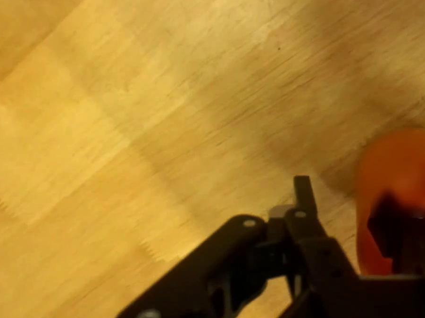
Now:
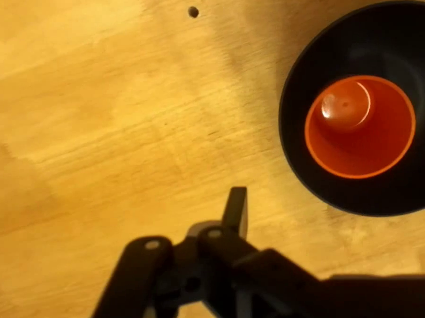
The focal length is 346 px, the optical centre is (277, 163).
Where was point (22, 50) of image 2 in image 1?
[151, 91]
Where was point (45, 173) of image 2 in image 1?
hidden
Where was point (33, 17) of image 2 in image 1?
[160, 33]
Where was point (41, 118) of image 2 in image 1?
[191, 190]
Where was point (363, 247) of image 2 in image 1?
out of view
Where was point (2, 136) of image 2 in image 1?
[138, 234]
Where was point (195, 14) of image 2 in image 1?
out of view
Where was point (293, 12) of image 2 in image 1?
out of view
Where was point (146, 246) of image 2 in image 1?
on the gripper
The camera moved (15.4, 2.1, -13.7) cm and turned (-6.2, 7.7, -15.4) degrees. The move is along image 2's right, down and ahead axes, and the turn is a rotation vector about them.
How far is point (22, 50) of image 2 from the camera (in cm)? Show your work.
Match in image 1: (151, 91)
Lens distortion: small
Without the rotation = (151, 91) rotated by (6.2, -7.7, 15.4) degrees = (122, 5)
Disparity in x = 122 - 22 = 100 px
Pixels from centre = 122 - 277 = -155 px
Depth = (focal length * move right - pixels from centre * move ahead) / disparity = (346 * 15.4 - (-155) * (-13.7)) / 100 = (5328.4 - 2123.5) / 100 = 3204.9 / 100 = 32.0 cm
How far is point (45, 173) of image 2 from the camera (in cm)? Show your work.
Match in image 1: hidden, so can't triangulate
Estimated depth ~ 37.4 cm
